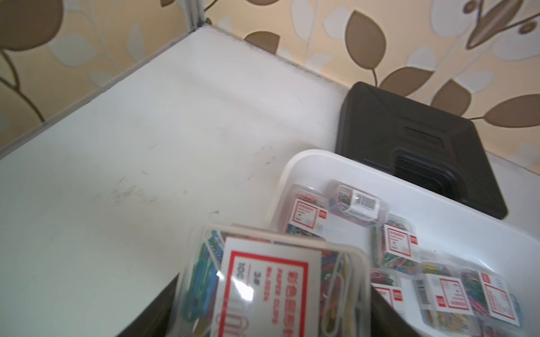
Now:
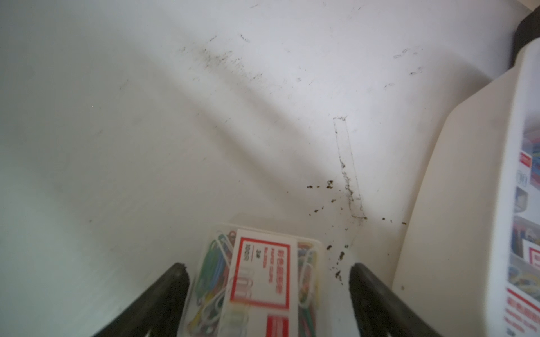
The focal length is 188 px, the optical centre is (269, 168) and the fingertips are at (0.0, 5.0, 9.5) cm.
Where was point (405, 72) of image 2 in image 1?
[262, 163]
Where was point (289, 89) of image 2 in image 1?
[177, 201]
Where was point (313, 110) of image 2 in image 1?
[194, 212]
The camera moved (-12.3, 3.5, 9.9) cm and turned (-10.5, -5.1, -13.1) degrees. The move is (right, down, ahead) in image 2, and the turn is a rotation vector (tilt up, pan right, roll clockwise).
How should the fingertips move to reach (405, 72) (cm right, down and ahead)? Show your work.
Match in image 1: (262, 163)
Lens distortion: small
Without the rotation = (262, 163) rotated by (10.5, 5.1, 13.1) degrees = (284, 129)
Parallax in x = 284 − 405 = -121 px
Pixels from centre = 284 − 269 = 15 px
Depth = (focal length × move right − pixels from centre × move ahead) / parallax = (188 × (-12.3) − 15 × 9.9) / (-121) = (-2312.4 − 148.5) / (-121) = -2460.9 / (-121) = 20.3 cm
Right of the camera ≈ 14.6 cm
Down from the camera ≈ -9.7 cm
Offset = (right, down, depth) − fingertips = (14.6, -9.7, 20.3) − (0.0, 5.0, 9.5) = (14.6, -14.7, 10.8) cm
Is that point where the fingertips would close? no
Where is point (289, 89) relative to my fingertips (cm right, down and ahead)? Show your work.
Match in image 1: (177, 201)
Lens distortion: small
Without the rotation = (177, 201) rotated by (10.5, 5.1, 13.1) degrees = (196, 147)
Parallax in x = 196 − 289 = -93 px
Pixels from centre = 196 − 269 = -73 px
Depth = (focal length × move right − pixels from centre × move ahead) / parallax = (188 × (-12.3) − (-73) × 9.9) / (-93) = (-2312.4 − (-722.7)) / (-93) = -1589.7 / (-93) = 17.1 cm
Right of the camera ≈ 1.8 cm
Down from the camera ≈ -6.7 cm
Offset = (right, down, depth) − fingertips = (1.8, -6.7, 17.1) − (0.0, 5.0, 9.5) = (1.8, -11.7, 7.6) cm
Is that point where the fingertips would close? no
